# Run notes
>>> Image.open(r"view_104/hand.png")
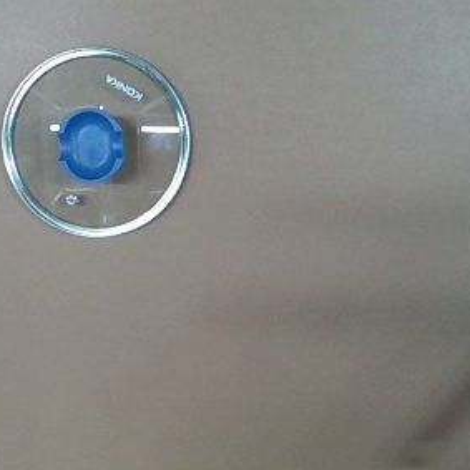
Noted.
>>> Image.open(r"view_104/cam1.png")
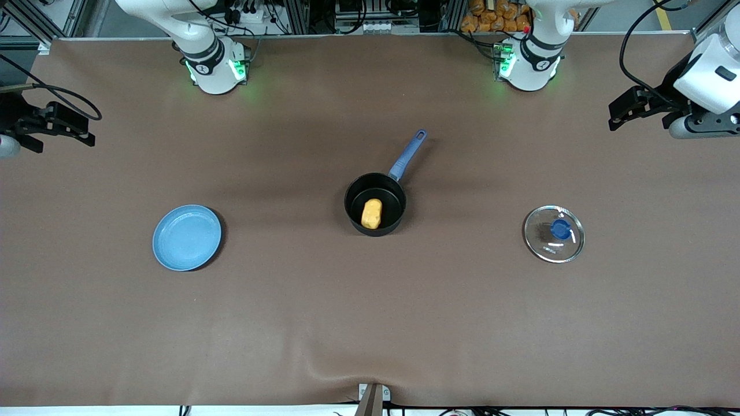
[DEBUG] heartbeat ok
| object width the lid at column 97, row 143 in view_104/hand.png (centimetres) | 17 |
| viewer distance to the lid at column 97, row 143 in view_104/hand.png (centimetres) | 54 |
